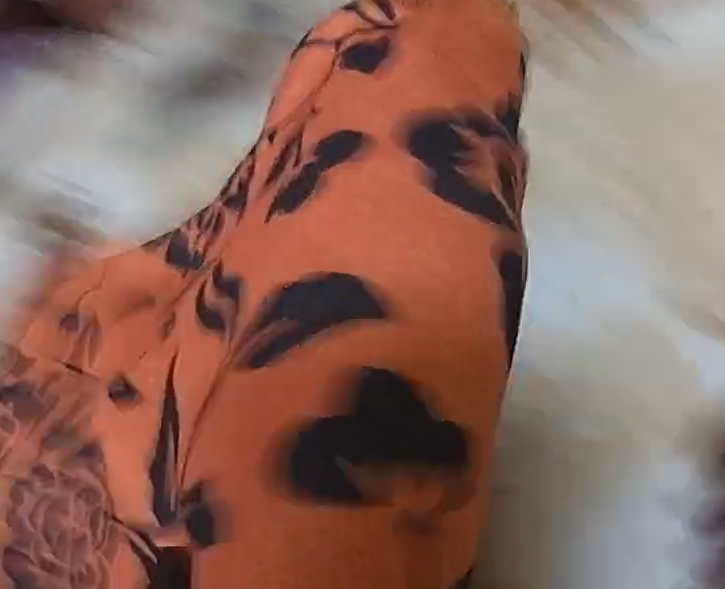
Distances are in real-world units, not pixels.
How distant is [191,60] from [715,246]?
384 mm

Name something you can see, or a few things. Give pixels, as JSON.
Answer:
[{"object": "garment", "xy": [348, 396]}]

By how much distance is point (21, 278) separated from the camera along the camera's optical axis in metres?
0.379

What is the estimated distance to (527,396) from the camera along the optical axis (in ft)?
0.640

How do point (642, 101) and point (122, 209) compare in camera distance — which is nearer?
point (642, 101)

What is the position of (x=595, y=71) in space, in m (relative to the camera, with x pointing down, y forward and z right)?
(-0.106, 0.258, 0.109)

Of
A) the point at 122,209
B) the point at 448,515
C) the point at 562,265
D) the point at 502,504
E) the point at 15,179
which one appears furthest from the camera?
the point at 15,179

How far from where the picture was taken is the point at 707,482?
0.156m

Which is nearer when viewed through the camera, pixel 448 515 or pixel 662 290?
pixel 448 515

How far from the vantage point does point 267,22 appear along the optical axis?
41.1 cm

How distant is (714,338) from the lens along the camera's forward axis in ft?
0.582

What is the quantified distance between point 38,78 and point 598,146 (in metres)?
0.522

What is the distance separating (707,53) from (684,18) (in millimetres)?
31

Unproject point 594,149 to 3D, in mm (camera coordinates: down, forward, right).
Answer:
(-62, 235, 96)

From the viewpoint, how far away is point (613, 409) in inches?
7.13

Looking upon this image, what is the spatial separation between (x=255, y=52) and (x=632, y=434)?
341 mm

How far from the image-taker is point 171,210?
33.2 centimetres

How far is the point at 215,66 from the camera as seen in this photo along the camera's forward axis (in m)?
0.411
